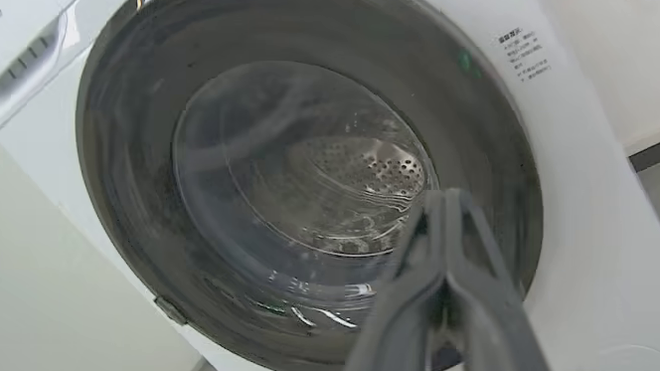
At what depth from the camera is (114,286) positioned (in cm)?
146.9

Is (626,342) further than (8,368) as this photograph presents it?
No

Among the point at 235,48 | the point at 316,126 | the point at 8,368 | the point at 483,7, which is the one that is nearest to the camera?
the point at 483,7

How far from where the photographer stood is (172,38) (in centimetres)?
46.8

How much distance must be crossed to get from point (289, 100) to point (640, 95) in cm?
77.3

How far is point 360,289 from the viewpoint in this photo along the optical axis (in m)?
0.61

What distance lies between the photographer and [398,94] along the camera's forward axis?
0.43m

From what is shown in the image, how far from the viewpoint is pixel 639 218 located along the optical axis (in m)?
0.43

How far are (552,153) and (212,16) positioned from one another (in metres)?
0.32

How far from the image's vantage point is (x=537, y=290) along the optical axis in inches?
19.94

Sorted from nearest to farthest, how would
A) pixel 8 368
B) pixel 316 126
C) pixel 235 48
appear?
1. pixel 235 48
2. pixel 316 126
3. pixel 8 368

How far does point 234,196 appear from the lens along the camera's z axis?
631 mm

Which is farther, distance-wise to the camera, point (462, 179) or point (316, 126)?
point (316, 126)

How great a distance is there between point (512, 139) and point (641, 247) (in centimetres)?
19.8

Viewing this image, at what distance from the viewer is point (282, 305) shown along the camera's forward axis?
627 mm

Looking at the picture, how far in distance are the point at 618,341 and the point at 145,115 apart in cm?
56.5

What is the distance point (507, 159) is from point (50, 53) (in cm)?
47.0

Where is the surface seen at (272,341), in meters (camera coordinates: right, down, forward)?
(-0.067, 0.189, 0.625)

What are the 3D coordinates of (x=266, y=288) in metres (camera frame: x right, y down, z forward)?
(-0.075, 0.126, 0.636)

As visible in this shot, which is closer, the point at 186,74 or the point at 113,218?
the point at 186,74

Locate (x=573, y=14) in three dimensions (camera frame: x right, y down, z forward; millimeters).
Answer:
(463, -334, 870)

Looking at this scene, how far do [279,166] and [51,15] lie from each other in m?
0.26

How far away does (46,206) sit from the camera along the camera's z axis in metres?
1.43
